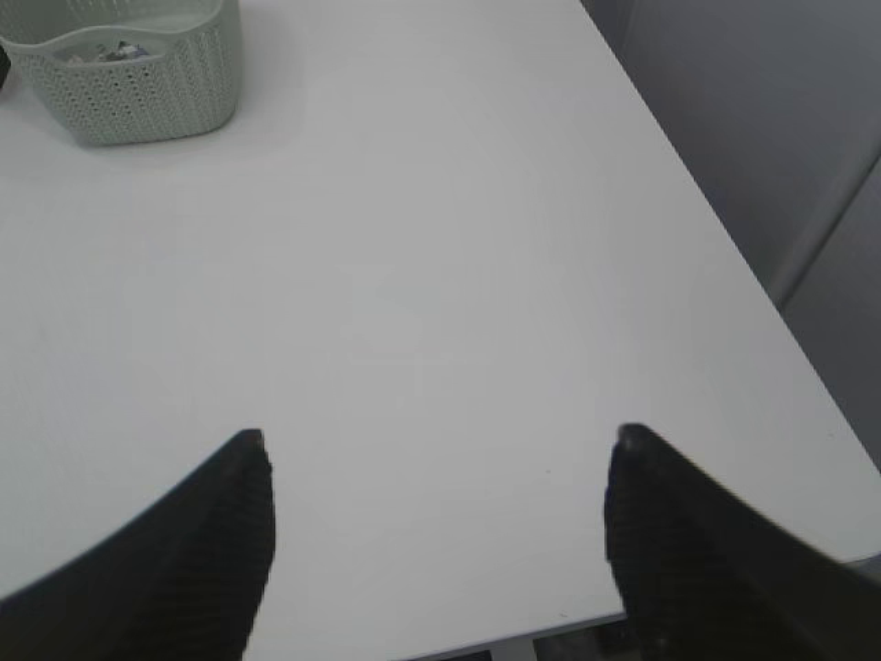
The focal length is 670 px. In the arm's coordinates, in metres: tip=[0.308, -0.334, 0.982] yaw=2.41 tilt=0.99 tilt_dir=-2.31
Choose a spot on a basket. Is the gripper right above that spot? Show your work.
Basket: pixel (135, 70)
Going straight down, the gripper lands at: (424, 620)
Gap right in the picture ≈ -0.189 m
Gap up in the picture ≈ 0.334 m
Picture right, in the arm's axes = (cos(yaw), sin(yaw)) = (cos(2.41), sin(2.41)) = (-0.744, 0.668)
Picture up, in the arm's axes = (-sin(yaw), cos(yaw)) = (-0.668, -0.744)
Move = gap right × picture right + gap up × picture up = -0.189 × (-0.744, 0.668) + 0.334 × (-0.668, -0.744) = (-0.082, -0.375) m
Goal = tip + move = (0.308, -0.334) + (-0.082, -0.375) = (0.226, -0.709) m
Length of the move = √((-0.082)² + (-0.375)²) = 0.384 m
Lined up (within 0.02 m)? 0.384 ≥ 0.02, so no
